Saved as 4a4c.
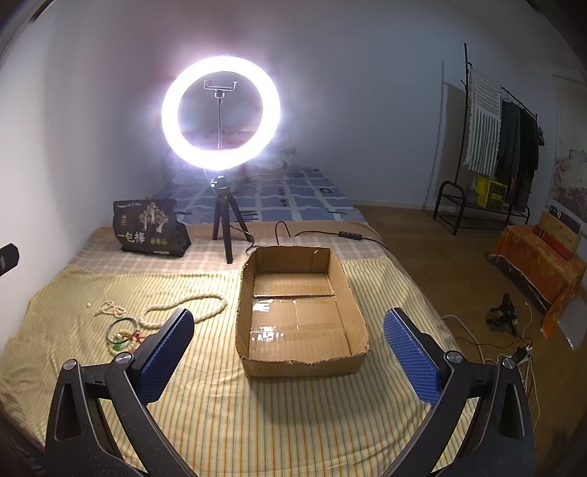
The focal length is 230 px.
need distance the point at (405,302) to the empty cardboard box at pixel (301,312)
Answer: Estimated: 21.1cm.
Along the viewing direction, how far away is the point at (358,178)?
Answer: 177.6cm or so.
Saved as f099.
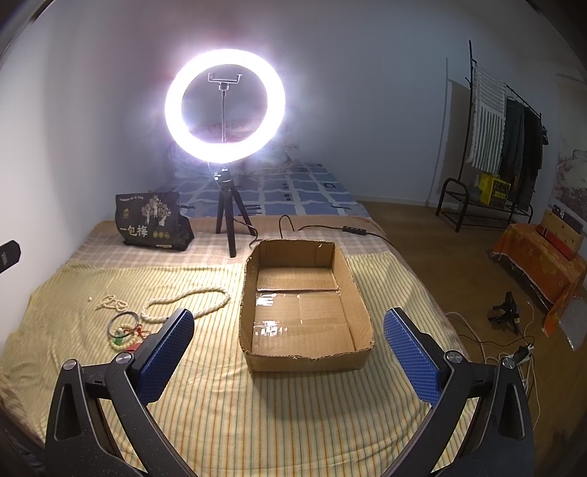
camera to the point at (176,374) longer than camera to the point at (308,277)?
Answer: No
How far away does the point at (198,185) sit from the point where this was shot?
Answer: It's roughly 104.5cm from the lens.
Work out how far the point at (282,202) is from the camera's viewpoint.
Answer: Approximately 86.7cm.
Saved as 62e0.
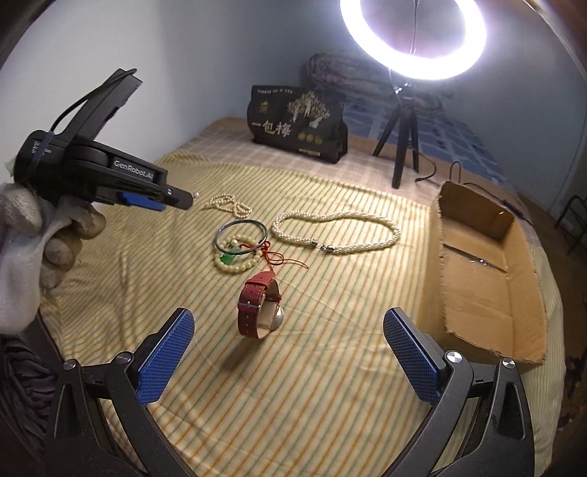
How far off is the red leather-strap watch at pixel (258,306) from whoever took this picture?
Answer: Around 17.0cm.
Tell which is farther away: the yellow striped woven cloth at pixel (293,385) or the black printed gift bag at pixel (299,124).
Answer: The more distant is the black printed gift bag.
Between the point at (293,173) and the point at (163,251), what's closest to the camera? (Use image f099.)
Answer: It's the point at (163,251).
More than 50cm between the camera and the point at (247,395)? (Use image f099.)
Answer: No
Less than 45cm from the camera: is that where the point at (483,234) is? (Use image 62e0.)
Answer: Yes
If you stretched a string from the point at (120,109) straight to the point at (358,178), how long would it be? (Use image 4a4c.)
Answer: roughly 173.2cm
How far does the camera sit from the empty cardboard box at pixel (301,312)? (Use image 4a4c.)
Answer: Roughly 37.9cm.
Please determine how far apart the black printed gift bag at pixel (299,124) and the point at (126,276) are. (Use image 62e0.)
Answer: About 41.0cm, straight-line.
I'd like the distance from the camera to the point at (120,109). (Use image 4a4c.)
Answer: Its depth is about 62.3cm.
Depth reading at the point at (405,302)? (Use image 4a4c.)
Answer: That's 39.4cm.
